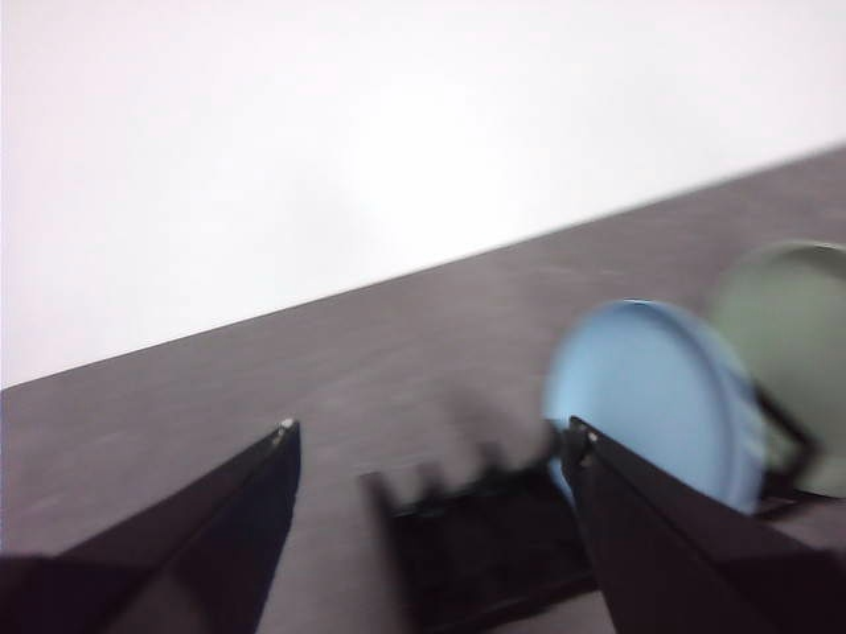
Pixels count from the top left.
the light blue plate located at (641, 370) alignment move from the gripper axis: 0.173 meters right / 0.146 meters down
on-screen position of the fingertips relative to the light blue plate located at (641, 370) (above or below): below
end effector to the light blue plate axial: 0.350 meters
